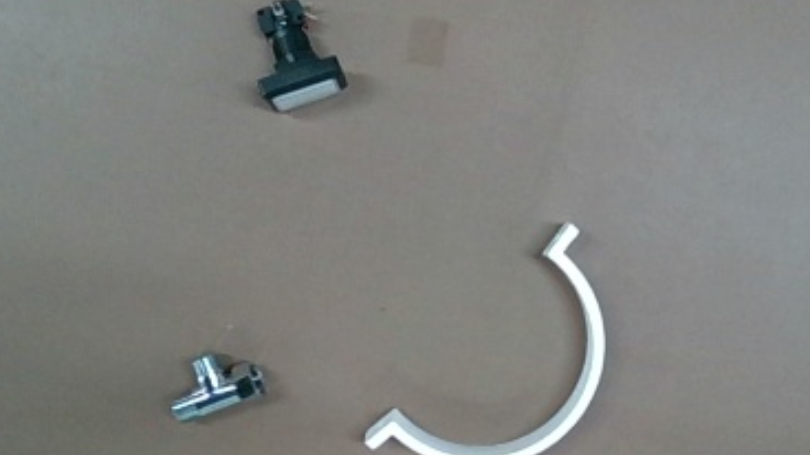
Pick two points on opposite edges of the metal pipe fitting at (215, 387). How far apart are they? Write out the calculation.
Real span ≈ 3.8 cm
Opposite edges: (204, 354), (223, 410)
Span in the image = √((223 − 204)² + (410 − 354)²) = 59 px
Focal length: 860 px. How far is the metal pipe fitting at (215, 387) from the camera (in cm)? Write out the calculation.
Distance = focal length × real span ÷ span in the image = 860 × 3.8 ÷ 59 = 55.4 cm
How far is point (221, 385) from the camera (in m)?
0.548
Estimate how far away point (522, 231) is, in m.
0.561
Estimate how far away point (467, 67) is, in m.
0.547
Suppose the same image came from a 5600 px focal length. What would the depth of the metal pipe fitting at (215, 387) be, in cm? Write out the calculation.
Distance = focal length × real span ÷ span in the image = 5600 × 3.8 ÷ 59 = 360.7 cm
